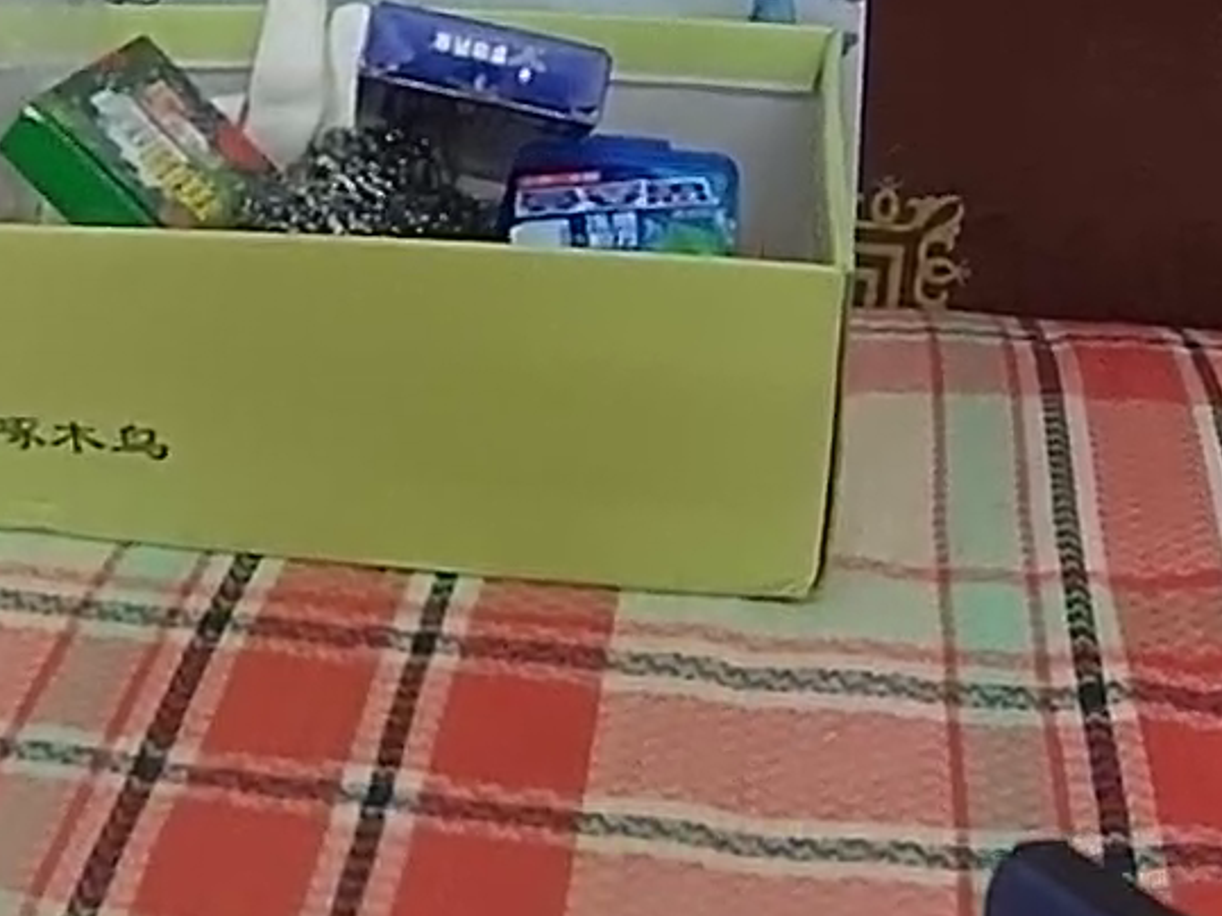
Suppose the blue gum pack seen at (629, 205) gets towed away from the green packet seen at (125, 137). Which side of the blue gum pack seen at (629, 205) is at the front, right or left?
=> right
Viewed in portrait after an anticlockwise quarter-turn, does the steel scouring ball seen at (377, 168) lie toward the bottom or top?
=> bottom
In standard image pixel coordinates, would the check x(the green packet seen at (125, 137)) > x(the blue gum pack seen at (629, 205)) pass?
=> no
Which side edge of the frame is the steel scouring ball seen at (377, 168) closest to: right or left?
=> left
